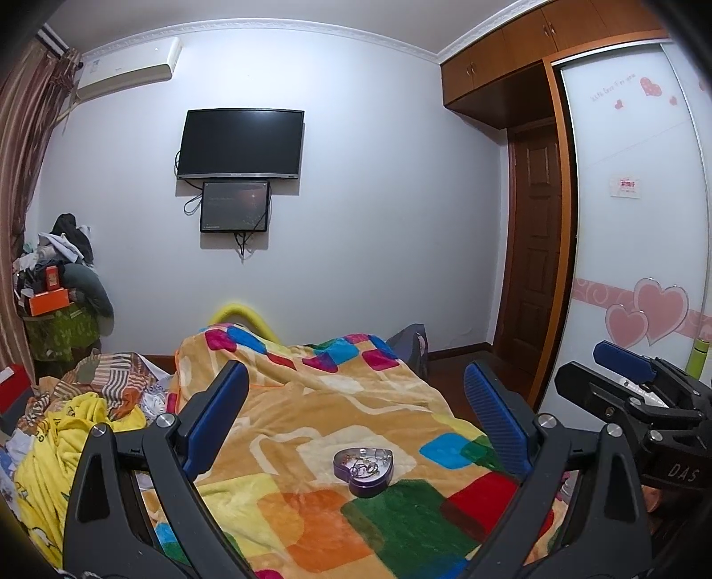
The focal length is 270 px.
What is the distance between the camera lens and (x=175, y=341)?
1.427 m

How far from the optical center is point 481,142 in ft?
6.244

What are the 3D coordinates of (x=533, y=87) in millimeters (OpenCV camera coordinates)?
(1104, -1252, 1088)

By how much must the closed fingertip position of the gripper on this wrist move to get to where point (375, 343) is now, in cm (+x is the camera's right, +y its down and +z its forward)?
(7.1, 18.0, 89.9)

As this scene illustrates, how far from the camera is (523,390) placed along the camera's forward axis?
1.599 meters

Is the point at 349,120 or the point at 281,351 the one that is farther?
the point at 349,120

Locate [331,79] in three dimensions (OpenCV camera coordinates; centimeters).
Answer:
(-16.7, -138.3, 143.5)

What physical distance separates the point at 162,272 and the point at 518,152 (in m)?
2.768

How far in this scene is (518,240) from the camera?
194.0cm

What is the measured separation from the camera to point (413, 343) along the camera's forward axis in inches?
66.33

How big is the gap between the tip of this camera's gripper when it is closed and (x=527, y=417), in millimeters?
84

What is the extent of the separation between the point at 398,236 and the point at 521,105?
4.600 feet

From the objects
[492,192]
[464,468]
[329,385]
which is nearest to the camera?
[464,468]

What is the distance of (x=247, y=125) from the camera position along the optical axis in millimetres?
1280

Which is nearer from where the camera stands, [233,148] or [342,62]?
[233,148]

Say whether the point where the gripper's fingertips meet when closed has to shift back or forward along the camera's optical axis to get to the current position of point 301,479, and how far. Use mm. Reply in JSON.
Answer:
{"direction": "forward", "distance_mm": 229}

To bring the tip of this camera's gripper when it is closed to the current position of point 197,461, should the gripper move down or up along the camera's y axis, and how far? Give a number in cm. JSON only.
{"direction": "down", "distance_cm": 2.3}

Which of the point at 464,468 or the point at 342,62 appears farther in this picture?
the point at 342,62

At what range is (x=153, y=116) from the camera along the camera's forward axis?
1.100 m

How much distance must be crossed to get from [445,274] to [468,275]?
25.0 cm

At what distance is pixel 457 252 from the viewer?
1997 millimetres

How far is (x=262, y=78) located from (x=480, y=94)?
146.8 centimetres

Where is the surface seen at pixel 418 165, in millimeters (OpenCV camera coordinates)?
(436, -854, 1755)

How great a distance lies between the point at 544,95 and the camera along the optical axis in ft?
3.689

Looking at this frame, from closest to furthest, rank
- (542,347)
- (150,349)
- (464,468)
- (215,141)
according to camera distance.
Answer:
(464,468)
(215,141)
(150,349)
(542,347)

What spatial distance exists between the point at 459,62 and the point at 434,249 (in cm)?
151.4
